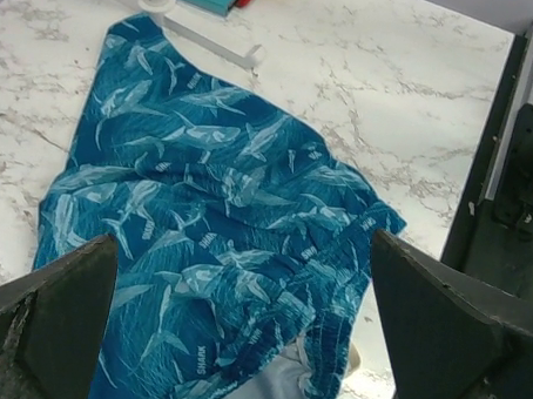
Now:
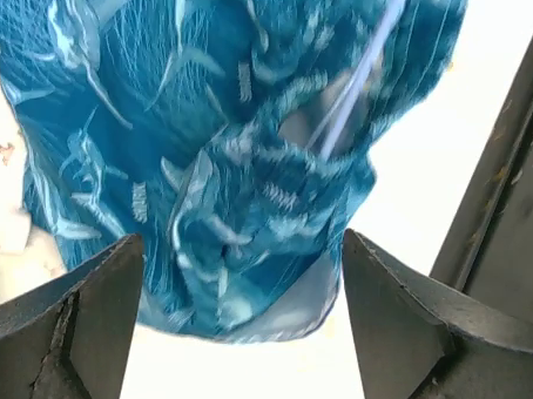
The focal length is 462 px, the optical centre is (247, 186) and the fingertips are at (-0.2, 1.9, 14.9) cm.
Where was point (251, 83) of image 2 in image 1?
[206, 361]
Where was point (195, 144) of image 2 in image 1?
out of view
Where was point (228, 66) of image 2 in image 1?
[191, 347]
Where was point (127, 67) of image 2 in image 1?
[122, 343]
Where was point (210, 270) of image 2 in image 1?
out of view
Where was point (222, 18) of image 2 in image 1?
[192, 313]
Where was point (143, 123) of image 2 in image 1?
[124, 385]
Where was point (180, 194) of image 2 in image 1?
out of view
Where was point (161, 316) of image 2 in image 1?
out of view
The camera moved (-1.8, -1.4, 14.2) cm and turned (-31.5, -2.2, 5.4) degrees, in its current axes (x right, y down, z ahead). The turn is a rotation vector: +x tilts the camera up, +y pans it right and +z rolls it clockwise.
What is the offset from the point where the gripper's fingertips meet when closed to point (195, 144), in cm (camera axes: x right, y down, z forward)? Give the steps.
Same point in image 1: out of view, so can't triangulate
Depth ~ 29.5 cm
Right of the camera = (x - centre x) * depth / focal length = (195 - 247) * 29.5 / 462 = -3.3 cm
Down from the camera = (y - centre y) * depth / focal length = (144 - 186) * 29.5 / 462 = -2.7 cm
From the fingertips = (right, down, depth) - fingertips = (-3.3, -2.7, 29.5) - (-0.2, 1.9, 14.9) = (-3.1, -4.6, 14.6) cm
Is that point where the fingertips would close? no
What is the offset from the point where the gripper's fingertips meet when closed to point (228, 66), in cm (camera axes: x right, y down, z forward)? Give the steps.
Same point in image 1: (191, 347)
Lens distortion: small, but the shift is too small to rely on once the turn is undone
Depth ~ 31.2 cm
Right of the camera = (x - centre x) * depth / focal length = (228 - 247) * 31.2 / 462 = -1.3 cm
Down from the camera = (y - centre y) * depth / focal length = (66 - 186) * 31.2 / 462 = -8.1 cm
From the fingertips = (right, down, depth) - fingertips = (-1.3, -8.1, 31.2) - (-0.2, 1.9, 14.9) = (-1.1, -10.0, 16.3) cm
Is that point where the fingertips would close? no
